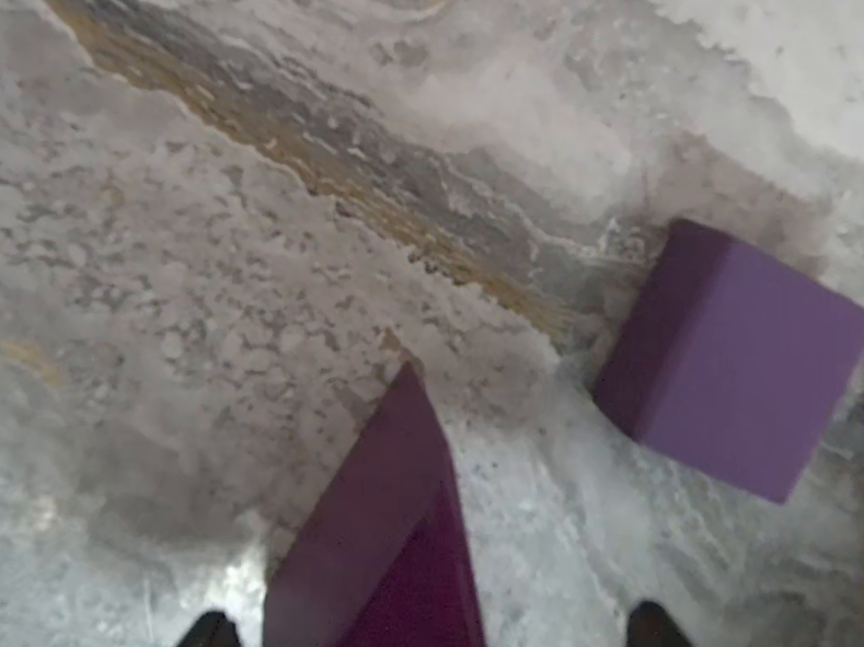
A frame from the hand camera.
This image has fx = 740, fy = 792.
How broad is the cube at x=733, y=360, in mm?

32 millimetres

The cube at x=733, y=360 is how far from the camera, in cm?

10 centimetres

